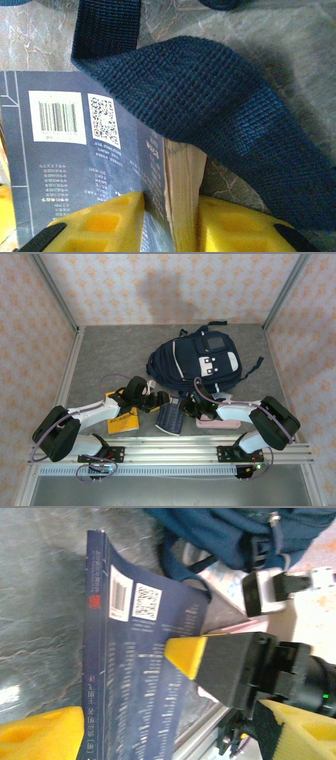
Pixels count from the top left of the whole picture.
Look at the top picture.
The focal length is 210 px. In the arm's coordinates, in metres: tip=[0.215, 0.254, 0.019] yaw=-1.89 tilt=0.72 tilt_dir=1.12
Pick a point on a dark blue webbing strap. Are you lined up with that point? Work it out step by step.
Dark blue webbing strap: pixel (210, 100)
Spot straight below the gripper: (171, 201)
Gap right in the image: about 0.019 m
Gap up in the image: about 0.051 m
Image right, in the arm's axes = (cos(yaw), sin(yaw)) = (cos(-1.89), sin(-1.89)) = (-0.314, -0.949)
Image up, in the arm's axes = (-sin(yaw), cos(yaw)) = (0.949, -0.314)
Move = gap right * image right + gap up * image up = 0.019 * (-0.314, -0.949) + 0.051 * (0.949, -0.314) = (0.042, -0.034) m
Target = tip + move = (0.215, 0.254) + (0.042, -0.034) = (0.257, 0.220) m
Distance to move = sqrt(0.042^2 + (-0.034)^2) = 0.054 m
Lined up (within 0.02 m)? 0.054 >= 0.02, so no
